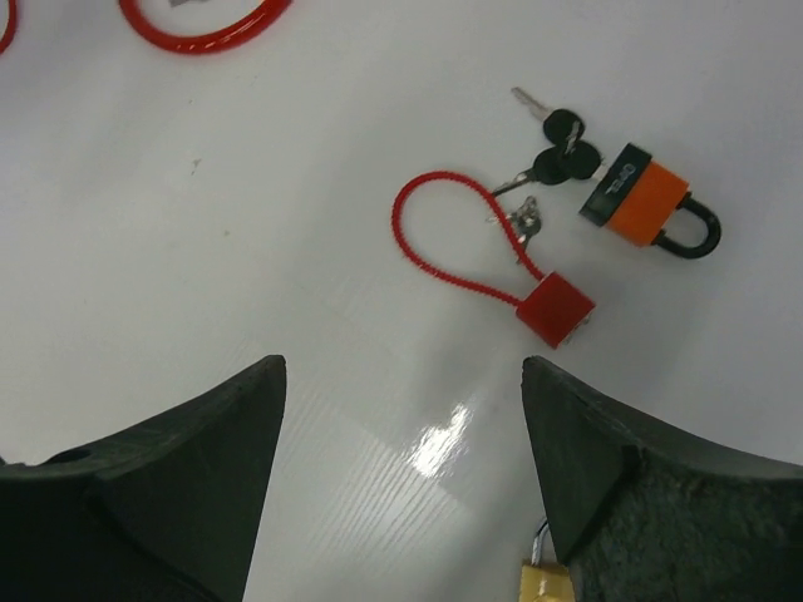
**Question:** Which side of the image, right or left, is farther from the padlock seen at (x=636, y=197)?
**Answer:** Left

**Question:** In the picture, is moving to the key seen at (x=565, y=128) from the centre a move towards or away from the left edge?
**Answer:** Away from

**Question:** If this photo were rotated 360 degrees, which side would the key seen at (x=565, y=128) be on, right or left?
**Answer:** Right

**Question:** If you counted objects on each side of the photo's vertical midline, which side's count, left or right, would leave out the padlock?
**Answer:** Left

